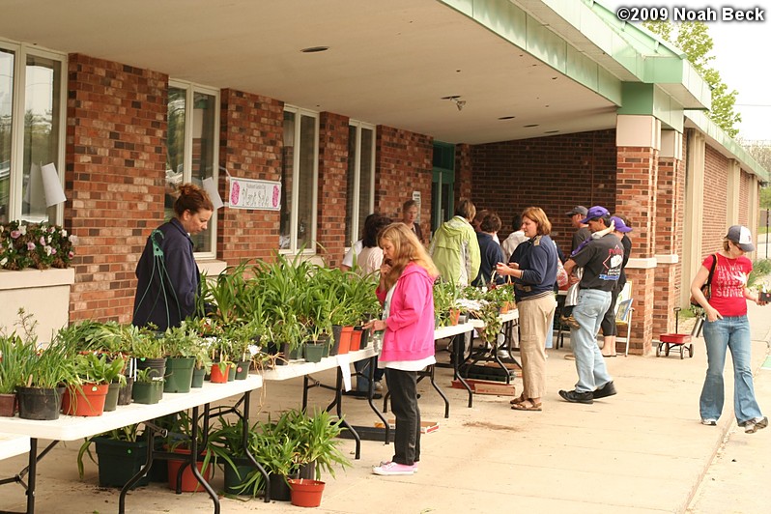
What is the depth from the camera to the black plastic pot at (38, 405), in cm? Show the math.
Edges: (17, 403), (60, 403)
Real size parallel to the image plane ~ 18.5 cm
Apparent size = 60 - 17 = 43 px
Focal length ~ 1050 px
Distance from the camera = focal length * real size / apparent size = 1050 * 18.5 / 43 = 451.7 cm
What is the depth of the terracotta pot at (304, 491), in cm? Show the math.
Edges: (287, 484), (325, 484)
Real size parallel to the image plane ~ 21.8 cm
Apparent size = 325 - 287 = 38 px
Distance from the camera = focal length * real size / apparent size = 1050 * 21.8 / 38 = 602.4 cm
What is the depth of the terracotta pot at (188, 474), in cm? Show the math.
Edges: (167, 470), (213, 470)
Real size parallel to the image plane ~ 27.6 cm
Apparent size = 213 - 167 = 46 px
Distance from the camera = focal length * real size / apparent size = 1050 * 27.6 / 46 = 630.0 cm
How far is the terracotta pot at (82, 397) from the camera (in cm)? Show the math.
Edges: (61, 399), (105, 399)
Real size parallel to the image plane ~ 19.4 cm
Apparent size = 105 - 61 = 44 px
Distance from the camera = focal length * real size / apparent size = 1050 * 19.4 / 44 = 463.0 cm
